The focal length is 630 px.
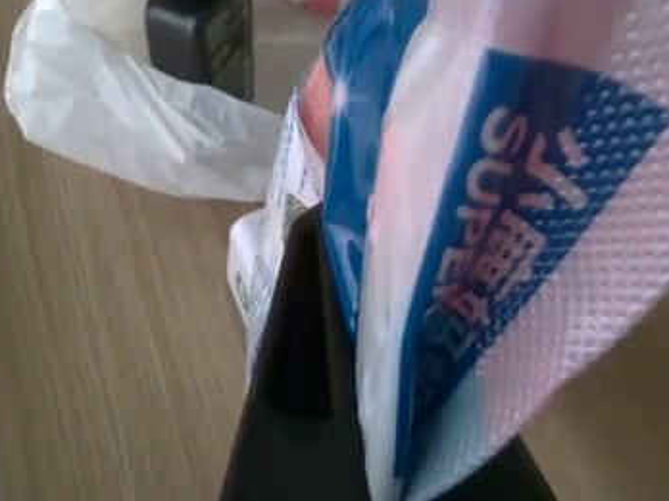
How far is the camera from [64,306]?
12.70 inches

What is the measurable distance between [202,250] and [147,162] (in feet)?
0.19

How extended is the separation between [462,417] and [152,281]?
292 mm

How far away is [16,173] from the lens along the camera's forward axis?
0.36 meters

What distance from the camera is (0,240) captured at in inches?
13.36

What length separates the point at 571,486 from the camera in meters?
0.30

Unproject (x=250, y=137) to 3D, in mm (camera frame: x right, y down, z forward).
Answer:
(-41, -55, 306)

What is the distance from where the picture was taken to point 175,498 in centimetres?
27.9

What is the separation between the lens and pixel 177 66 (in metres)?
0.33

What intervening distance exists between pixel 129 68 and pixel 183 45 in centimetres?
3.0

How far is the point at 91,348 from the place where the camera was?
0.31m

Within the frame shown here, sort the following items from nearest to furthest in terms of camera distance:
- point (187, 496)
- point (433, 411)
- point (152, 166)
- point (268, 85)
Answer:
point (433, 411) < point (187, 496) < point (152, 166) < point (268, 85)

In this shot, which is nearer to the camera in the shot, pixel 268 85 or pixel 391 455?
pixel 391 455

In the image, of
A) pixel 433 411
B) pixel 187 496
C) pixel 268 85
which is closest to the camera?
pixel 433 411

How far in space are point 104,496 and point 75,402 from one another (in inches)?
1.91

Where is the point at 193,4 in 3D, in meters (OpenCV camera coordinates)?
(-0.071, -0.124, 0.313)

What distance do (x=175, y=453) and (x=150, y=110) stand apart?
0.551 feet

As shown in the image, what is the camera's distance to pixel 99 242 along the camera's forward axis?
13.60 inches

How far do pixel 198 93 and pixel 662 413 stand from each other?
0.928 feet

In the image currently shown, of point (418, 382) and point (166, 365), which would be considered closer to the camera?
point (418, 382)

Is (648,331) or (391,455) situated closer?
(391,455)

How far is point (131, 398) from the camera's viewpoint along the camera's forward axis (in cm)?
30.1

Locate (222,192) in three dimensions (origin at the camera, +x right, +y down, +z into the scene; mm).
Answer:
(-60, -31, 331)
